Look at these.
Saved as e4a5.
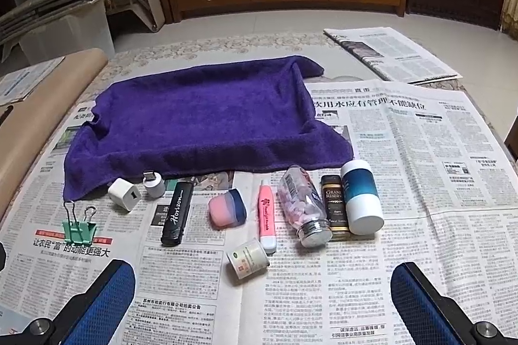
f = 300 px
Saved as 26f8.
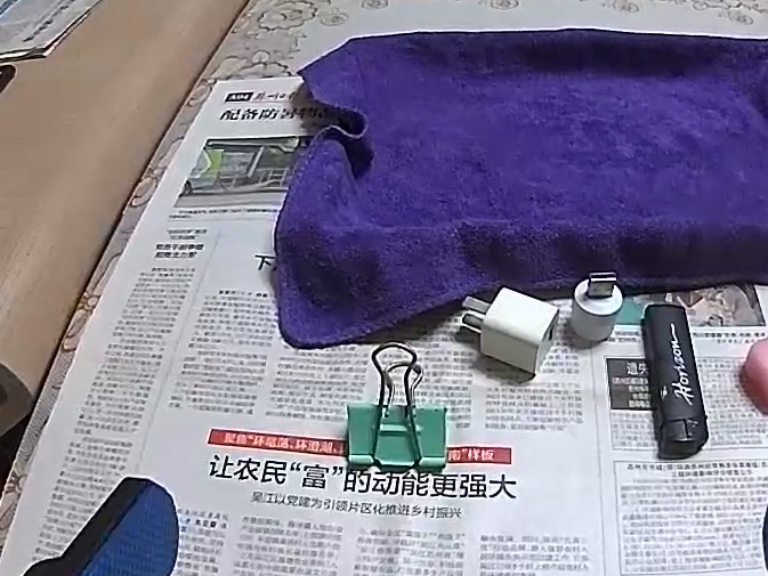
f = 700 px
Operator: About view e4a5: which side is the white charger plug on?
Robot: left
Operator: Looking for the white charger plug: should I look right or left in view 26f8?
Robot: right
